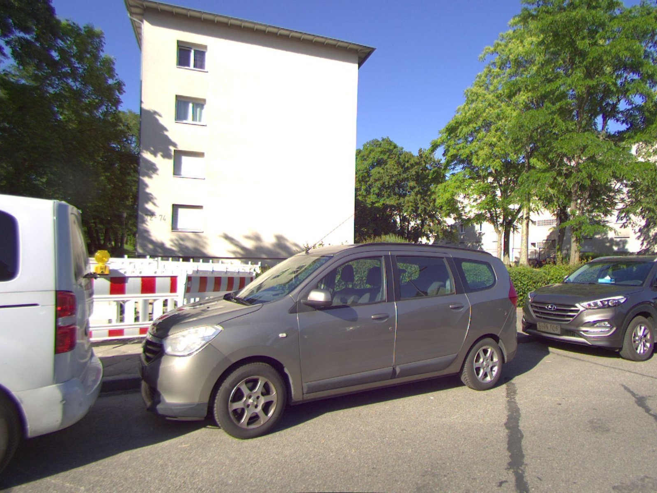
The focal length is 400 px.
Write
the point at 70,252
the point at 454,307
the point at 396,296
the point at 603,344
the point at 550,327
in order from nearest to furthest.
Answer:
1. the point at 70,252
2. the point at 396,296
3. the point at 454,307
4. the point at 603,344
5. the point at 550,327

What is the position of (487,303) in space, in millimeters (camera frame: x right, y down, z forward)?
(1907, 659, 4777)

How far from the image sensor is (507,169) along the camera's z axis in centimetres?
3221

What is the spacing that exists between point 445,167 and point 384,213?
17046mm

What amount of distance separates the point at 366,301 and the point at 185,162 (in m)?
20.0

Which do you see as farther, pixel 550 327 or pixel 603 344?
pixel 550 327

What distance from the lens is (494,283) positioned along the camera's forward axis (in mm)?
4949

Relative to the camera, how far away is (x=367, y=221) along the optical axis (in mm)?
48707

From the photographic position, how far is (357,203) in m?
49.0

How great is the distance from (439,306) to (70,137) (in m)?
24.5

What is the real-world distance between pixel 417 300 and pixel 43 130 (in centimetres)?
2332

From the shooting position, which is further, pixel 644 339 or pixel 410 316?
pixel 644 339

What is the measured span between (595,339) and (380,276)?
4235mm

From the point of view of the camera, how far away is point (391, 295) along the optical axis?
4184mm

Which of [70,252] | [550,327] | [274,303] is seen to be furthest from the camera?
[550,327]

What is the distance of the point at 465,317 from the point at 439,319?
360mm

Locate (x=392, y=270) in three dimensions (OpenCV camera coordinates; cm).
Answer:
(67, 24, 418)

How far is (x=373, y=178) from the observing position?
155 feet

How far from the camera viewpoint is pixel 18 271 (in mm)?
2747

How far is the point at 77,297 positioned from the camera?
125 inches

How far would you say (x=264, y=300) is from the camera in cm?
357

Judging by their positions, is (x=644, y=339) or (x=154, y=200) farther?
(x=154, y=200)

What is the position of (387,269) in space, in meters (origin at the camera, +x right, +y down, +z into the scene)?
(0.61, 0.23, 4.18)
